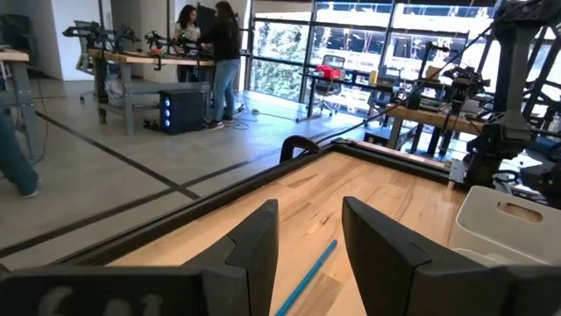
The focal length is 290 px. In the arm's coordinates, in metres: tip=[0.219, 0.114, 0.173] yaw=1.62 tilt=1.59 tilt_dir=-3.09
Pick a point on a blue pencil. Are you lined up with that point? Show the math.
Blue pencil: pixel (312, 272)
Going straight down, the gripper lands: below the picture
Error right in the picture ≈ 0.052 m
Error up in the picture ≈ 0.187 m
Picture right, in the arm's axes = (cos(yaw), sin(yaw)) = (cos(1.62), sin(1.62)) = (-0.049, 0.999)
Picture up, in the arm's axes = (-sin(yaw), cos(yaw)) = (-0.999, -0.049)
Move = error right × picture right + error up × picture up = 0.052 × (-0.049, 0.999) + 0.187 × (-0.999, -0.049) = (-0.189, 0.043) m
New position = tip + move = (0.219, 0.114) + (-0.189, 0.043) = (0.030, 0.157) m
Distance to move = √((-0.189)² + 0.043²) = 0.194 m
Lined up (within 0.02 m)? 0.194 ≥ 0.02, so no
